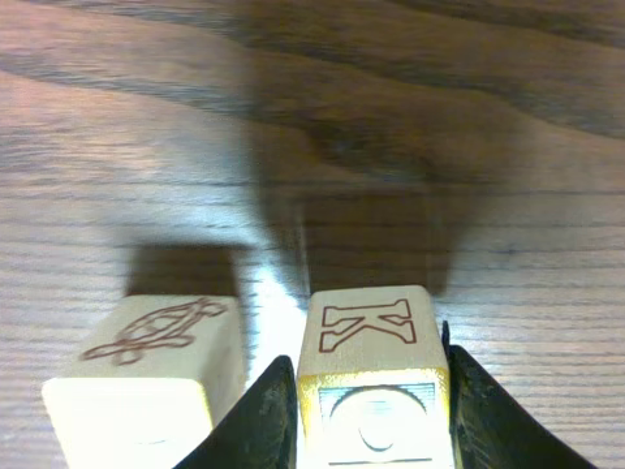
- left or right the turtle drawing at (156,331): left
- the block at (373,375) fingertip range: 1.6 centimeters
